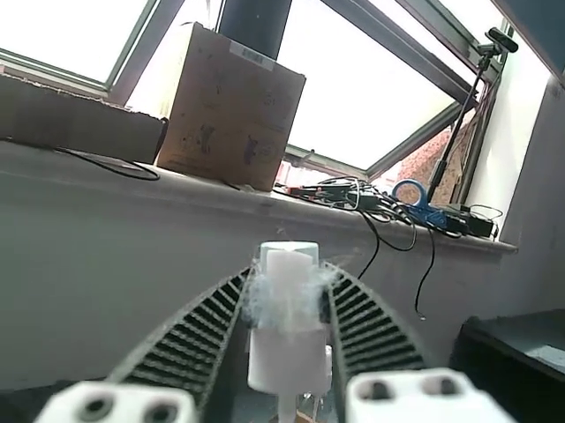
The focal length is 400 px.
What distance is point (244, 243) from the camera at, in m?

0.58 meters

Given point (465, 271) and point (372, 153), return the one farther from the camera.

Point (372, 153)

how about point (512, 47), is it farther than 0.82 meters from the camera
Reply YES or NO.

YES

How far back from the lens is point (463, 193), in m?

1.73 meters

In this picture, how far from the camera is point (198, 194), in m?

0.50 meters

